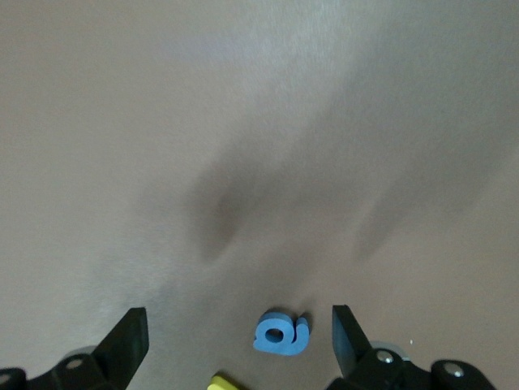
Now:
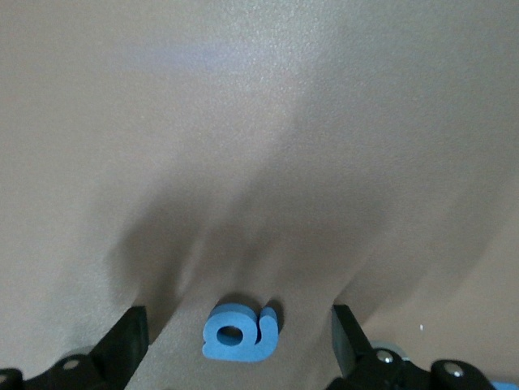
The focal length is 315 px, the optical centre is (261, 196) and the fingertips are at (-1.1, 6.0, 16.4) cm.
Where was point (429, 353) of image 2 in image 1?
[433, 356]
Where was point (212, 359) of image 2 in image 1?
[259, 351]
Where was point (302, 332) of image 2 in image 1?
[324, 336]
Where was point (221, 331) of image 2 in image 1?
[269, 332]
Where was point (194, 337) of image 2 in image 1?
[247, 334]
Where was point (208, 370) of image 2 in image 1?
[254, 358]
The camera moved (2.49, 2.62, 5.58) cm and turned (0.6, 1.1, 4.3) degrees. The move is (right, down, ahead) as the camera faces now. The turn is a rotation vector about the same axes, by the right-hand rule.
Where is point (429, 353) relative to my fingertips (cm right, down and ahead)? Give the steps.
Same point in image 1: (433, 356)
Lens distortion: small
Without the rotation = (433, 356) rotated by (-0.6, -1.1, -4.3) degrees = (438, 345)
Parallax in x = 438 - 429 = 9 px, too small to triangulate
Depth: about 14.9 cm
Right of the camera: about 8.1 cm
Down from the camera: about 7.5 cm
From the fingertips = (right, down, depth) - fingertips = (8.1, 7.5, 14.9) - (-1.1, 6.0, 16.4) = (9.2, 1.5, -1.5) cm
Between the fingers? no
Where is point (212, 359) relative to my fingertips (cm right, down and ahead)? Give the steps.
Same point in image 1: (259, 351)
Lens distortion: small
Without the rotation = (259, 351) rotated by (-0.6, -1.1, -4.3) degrees = (265, 355)
Parallax in x = 265 - 212 = 53 px
Pixels from centre = 265 - 261 = 4 px
Depth = (focal length * move right - pixels from centre * move ahead) / parallax = (315 * 2.49 - 4 * 5.58) / 53 = (784.35 - 22.32) / 53 = 762.03 / 53 = 14.4 cm
Right of the camera = (x - centre x) * depth / focal length = (212 - 261) * 14.4 / 315 = -2.2 cm
Down from the camera = (y - centre y) * depth / focal length = (359 - 196) * 14.4 / 315 = 7.5 cm
From the fingertips = (right, down, depth) - fingertips = (-2.2, 7.5, 14.4) - (-1.1, 6.0, 16.4) = (-1.1, 1.5, -2.0) cm
Between the fingers? maybe
